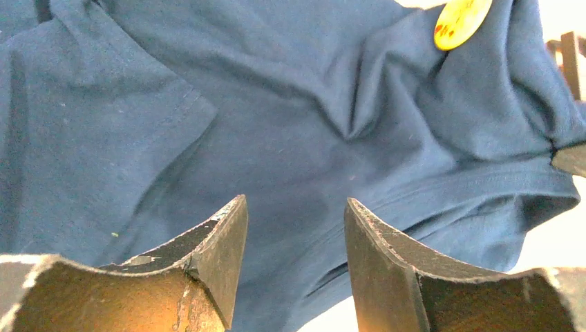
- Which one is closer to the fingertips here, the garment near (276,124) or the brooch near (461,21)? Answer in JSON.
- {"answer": "garment"}
